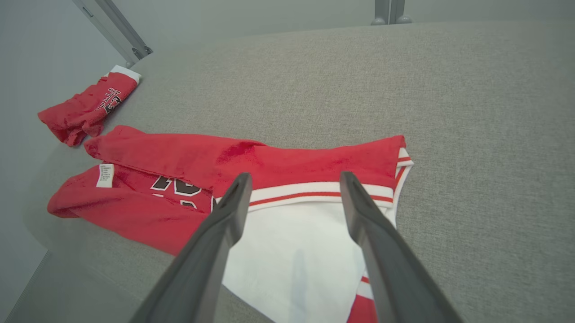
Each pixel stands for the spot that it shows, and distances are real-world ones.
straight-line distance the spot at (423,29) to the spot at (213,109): 0.339 m.
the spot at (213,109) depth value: 0.335 m.
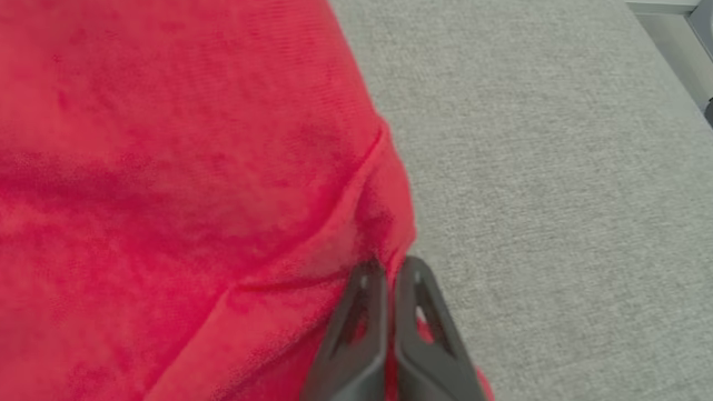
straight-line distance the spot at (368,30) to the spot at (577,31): 0.100 m.
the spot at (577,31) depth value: 0.246 m.
